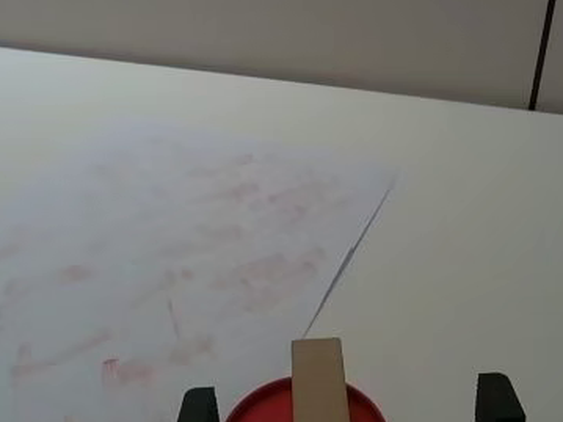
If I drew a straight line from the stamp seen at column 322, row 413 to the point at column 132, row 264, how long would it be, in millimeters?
159 millimeters
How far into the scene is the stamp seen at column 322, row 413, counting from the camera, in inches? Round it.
8 inches
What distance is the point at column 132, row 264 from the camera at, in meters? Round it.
0.33 meters
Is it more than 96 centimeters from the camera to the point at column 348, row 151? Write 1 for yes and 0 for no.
0
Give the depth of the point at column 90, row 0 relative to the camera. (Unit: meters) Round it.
0.50 meters
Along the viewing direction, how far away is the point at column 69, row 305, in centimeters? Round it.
31 centimeters
